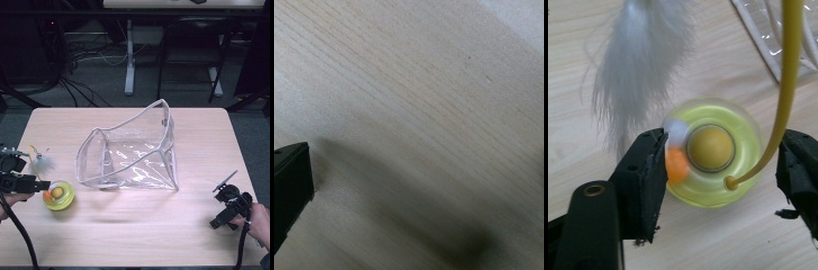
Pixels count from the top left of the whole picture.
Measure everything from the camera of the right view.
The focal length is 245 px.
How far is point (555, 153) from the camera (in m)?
0.222
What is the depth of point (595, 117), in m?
0.235
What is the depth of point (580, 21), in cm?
25.6
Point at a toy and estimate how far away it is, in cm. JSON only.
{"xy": [712, 152], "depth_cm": 18.1}
